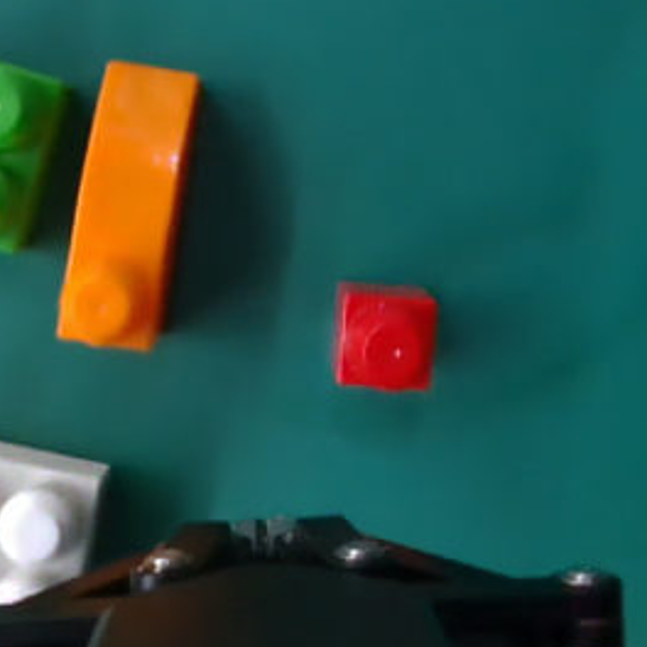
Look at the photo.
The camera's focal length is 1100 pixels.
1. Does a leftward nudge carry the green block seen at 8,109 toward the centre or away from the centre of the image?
away from the centre
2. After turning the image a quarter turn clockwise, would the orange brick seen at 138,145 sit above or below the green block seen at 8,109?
below
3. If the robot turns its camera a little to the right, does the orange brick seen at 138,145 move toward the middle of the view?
no
